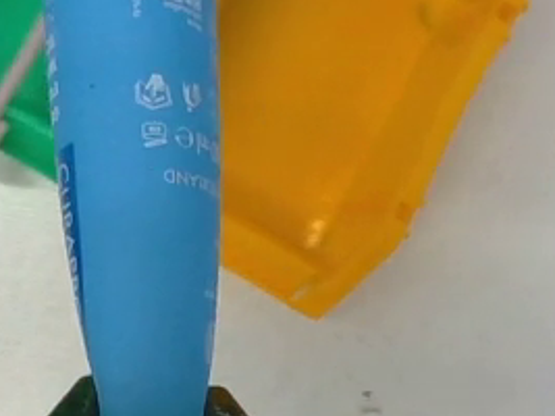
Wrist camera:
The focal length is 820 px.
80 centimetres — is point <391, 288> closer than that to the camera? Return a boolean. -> True
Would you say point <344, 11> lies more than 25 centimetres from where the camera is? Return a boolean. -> True
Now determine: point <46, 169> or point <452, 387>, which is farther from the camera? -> point <452, 387>
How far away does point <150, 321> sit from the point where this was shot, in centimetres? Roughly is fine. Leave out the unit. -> 11
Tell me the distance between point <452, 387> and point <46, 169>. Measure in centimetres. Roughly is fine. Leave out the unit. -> 23
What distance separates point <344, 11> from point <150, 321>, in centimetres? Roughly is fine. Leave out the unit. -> 32
